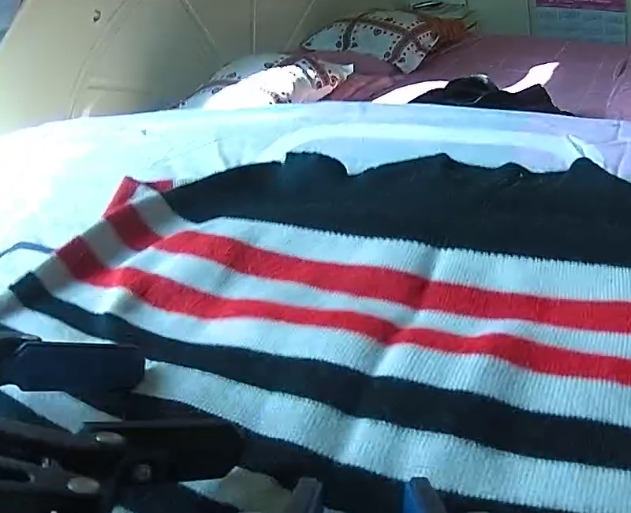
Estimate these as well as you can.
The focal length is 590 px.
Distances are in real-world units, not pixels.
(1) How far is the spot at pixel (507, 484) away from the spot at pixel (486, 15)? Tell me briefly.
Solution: Straight line: 2.590m.
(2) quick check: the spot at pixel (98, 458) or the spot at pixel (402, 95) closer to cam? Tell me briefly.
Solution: Closer: the spot at pixel (98, 458)
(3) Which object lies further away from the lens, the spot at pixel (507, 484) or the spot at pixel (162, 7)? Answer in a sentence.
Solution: The spot at pixel (162, 7) is the farther one.
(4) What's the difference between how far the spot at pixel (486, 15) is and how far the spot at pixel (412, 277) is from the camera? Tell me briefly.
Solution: Around 2.130m deeper.
